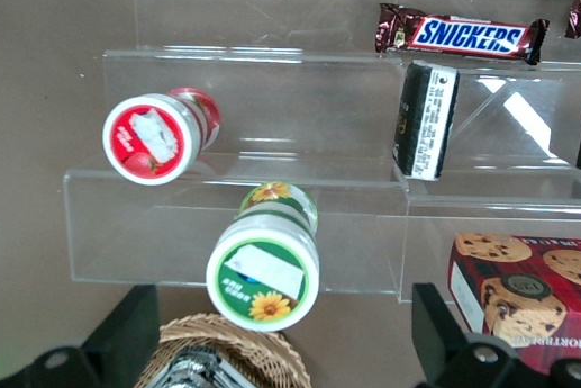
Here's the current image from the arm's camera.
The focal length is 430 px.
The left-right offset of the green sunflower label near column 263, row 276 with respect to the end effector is 1.5 cm left.
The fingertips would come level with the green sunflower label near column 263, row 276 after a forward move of 4.8 cm.
